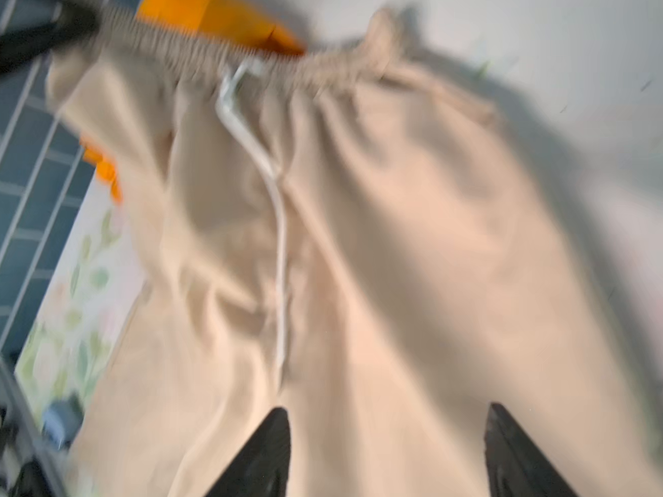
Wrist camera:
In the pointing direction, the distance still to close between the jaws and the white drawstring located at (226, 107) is 21.9cm.
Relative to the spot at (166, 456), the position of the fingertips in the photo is higher.
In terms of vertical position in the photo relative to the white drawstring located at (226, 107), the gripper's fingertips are further down.
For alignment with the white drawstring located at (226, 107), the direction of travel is left.
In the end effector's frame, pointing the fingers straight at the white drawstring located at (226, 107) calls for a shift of 11.7cm left and 4.3cm up.
